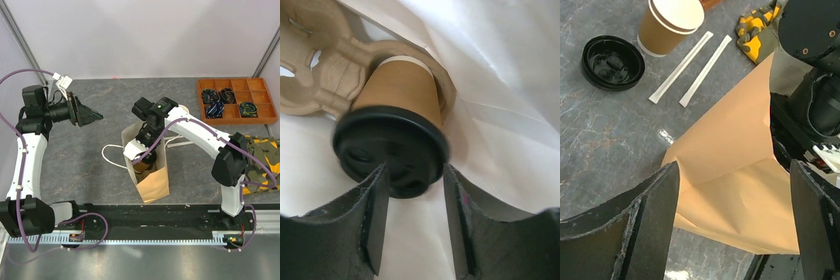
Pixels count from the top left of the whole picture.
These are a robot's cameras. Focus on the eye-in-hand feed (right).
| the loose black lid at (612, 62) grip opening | 9.1 centimeters |
